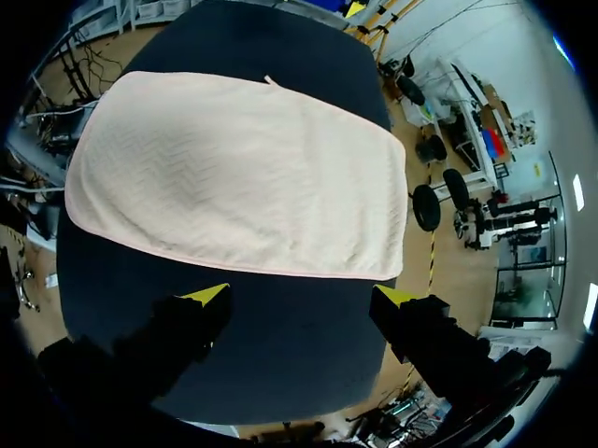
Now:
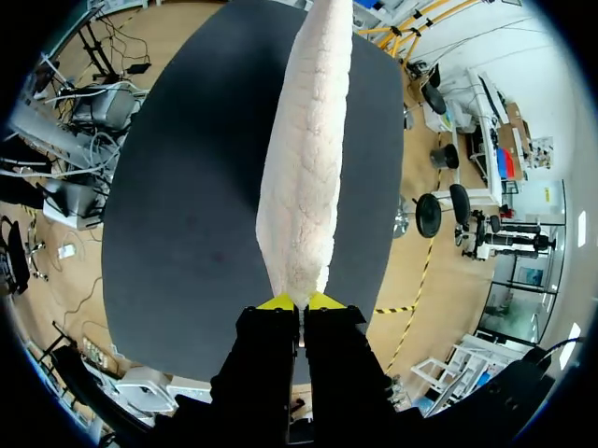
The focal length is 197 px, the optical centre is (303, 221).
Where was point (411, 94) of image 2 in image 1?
[388, 93]
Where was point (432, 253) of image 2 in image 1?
[435, 250]
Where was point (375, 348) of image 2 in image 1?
[391, 359]
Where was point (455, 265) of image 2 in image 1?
[460, 259]
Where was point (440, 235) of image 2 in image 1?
[441, 229]
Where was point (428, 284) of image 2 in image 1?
[436, 282]
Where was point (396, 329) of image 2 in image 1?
hidden
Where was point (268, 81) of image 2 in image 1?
[233, 61]
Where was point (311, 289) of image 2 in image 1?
moved
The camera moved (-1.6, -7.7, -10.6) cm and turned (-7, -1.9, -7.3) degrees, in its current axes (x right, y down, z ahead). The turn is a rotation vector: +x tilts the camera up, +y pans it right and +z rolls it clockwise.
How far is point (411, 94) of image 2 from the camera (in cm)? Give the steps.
Same point in image 1: (388, 93)
Lens distortion: too large to triangulate
Depth by eye ≈ 149.7 cm
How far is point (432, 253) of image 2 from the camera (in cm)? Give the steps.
Same point in image 1: (435, 250)
Lens distortion: too large to triangulate
Depth by eye ≈ 164.6 cm
